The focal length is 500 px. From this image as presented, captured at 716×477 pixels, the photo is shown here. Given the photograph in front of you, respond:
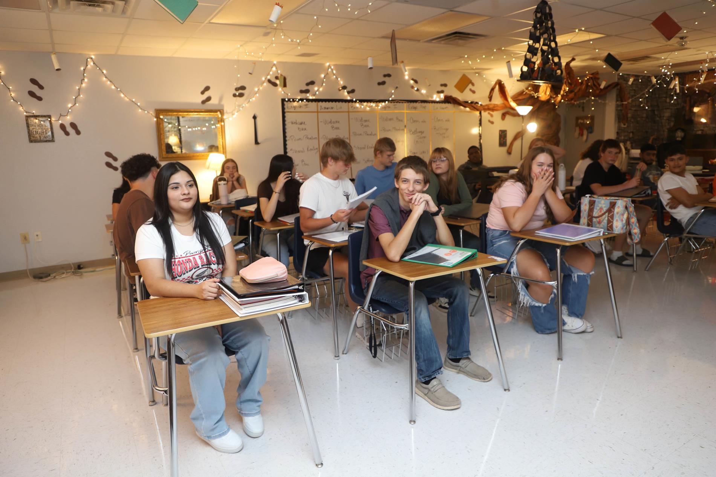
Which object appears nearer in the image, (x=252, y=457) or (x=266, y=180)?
(x=252, y=457)

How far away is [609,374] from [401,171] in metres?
1.52

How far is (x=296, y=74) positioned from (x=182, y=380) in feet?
16.2

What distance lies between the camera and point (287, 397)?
8.28ft

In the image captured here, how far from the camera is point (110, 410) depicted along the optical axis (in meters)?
2.45

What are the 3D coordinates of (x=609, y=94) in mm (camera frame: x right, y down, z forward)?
(4555, -2614, 9086)

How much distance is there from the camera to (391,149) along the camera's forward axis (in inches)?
171

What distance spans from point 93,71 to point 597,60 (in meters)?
6.78

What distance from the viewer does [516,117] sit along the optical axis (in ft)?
29.4

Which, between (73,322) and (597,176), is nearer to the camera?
(73,322)

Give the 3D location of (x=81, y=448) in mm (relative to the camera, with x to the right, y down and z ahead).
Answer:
(-1175, 893, 2129)

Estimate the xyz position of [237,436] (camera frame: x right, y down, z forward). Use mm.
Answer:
(-501, 821, 2080)

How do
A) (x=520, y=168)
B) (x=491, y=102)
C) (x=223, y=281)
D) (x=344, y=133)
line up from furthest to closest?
(x=491, y=102) > (x=344, y=133) > (x=520, y=168) > (x=223, y=281)

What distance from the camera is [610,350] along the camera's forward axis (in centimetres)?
292

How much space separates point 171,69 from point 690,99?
904 centimetres

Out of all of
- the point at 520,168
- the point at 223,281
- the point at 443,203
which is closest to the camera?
the point at 223,281

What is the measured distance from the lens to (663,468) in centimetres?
185

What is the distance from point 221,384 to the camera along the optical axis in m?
2.00

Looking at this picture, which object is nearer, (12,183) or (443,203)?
(443,203)

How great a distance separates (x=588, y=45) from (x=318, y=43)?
3.41 m

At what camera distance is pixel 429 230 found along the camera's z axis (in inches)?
106

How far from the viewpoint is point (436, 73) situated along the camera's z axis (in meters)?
7.97

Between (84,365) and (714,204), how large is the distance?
4.75 meters
